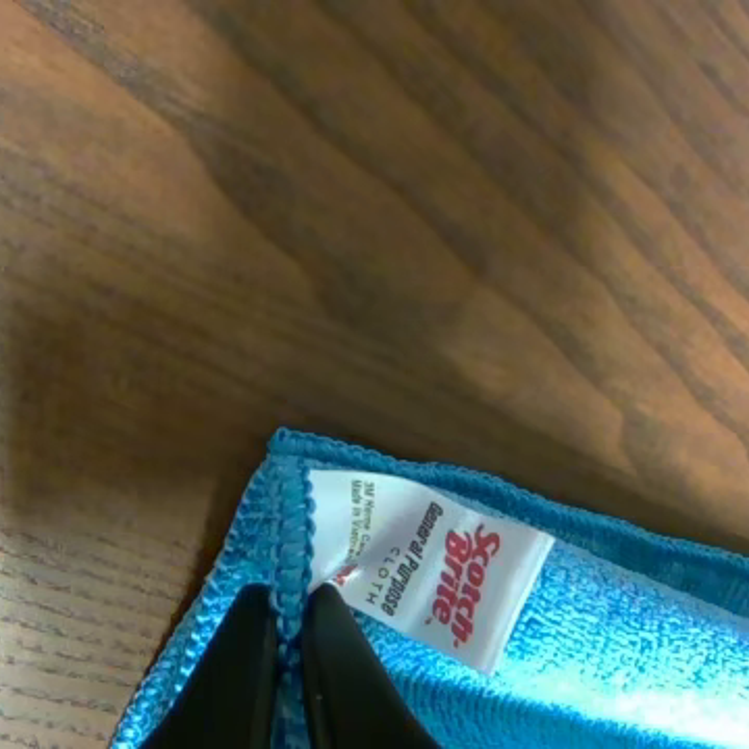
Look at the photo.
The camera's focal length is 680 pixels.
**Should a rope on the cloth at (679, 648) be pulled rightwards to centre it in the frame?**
no

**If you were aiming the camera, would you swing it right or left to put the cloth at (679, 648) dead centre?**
right

